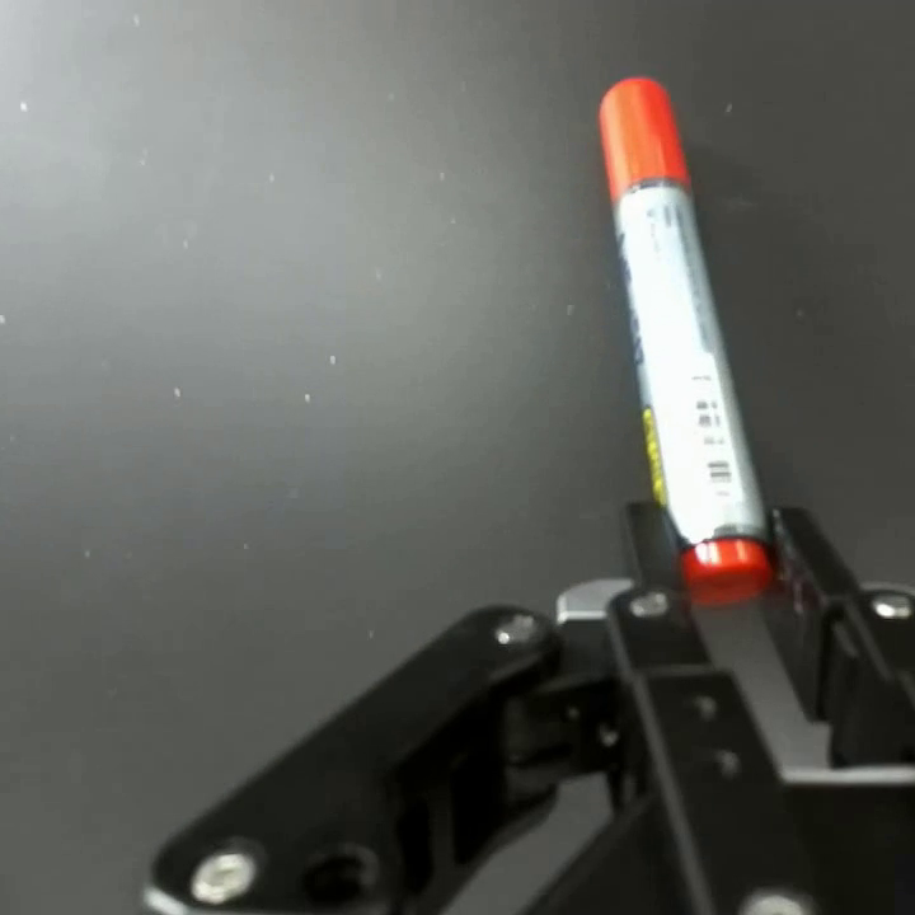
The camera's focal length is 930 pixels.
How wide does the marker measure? 17 mm
